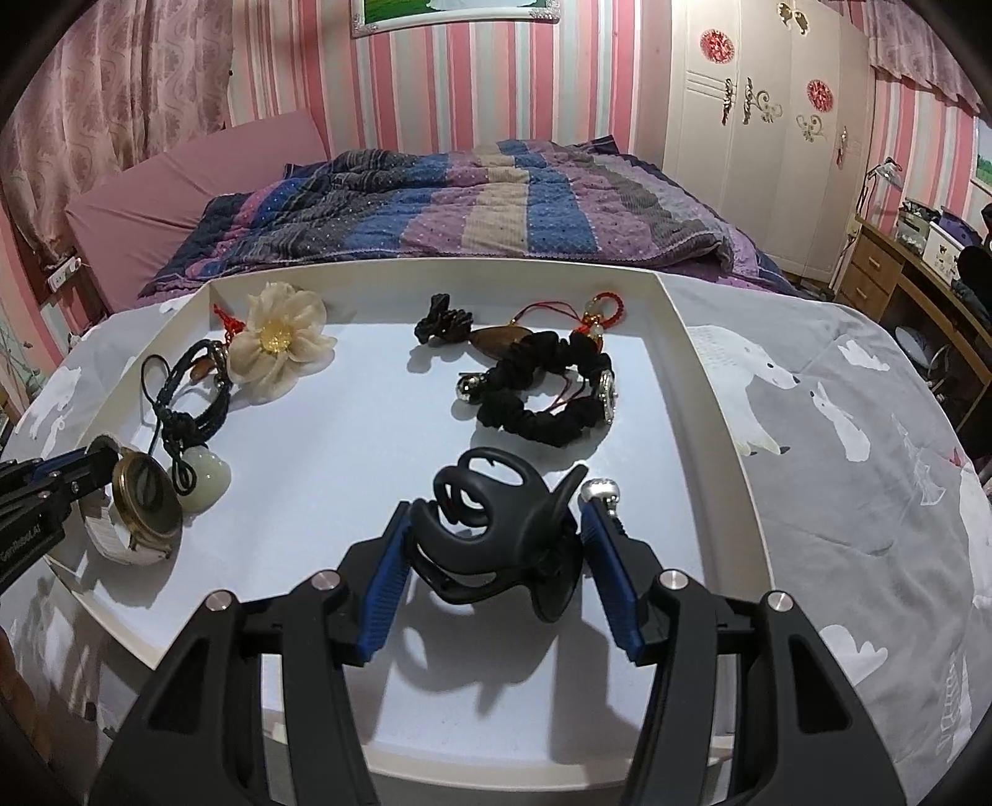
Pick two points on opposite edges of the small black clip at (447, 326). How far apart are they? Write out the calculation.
Physical span ≈ 2.6 cm
Opposite edges: (427, 315), (469, 338)
Span in the image = √((469 − 427)² + (338 − 315)²) = 48 px
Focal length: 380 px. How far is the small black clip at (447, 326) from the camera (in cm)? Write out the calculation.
Depth = focal length × physical span ÷ span in the image = 380 × 2.6 ÷ 48 = 20.6 cm
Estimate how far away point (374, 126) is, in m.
2.030
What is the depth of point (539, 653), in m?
0.105
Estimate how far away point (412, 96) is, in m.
1.876
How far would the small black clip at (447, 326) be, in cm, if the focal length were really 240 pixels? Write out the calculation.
Depth = focal length × physical span ÷ span in the image = 240 × 2.6 ÷ 48 = 13.0 cm
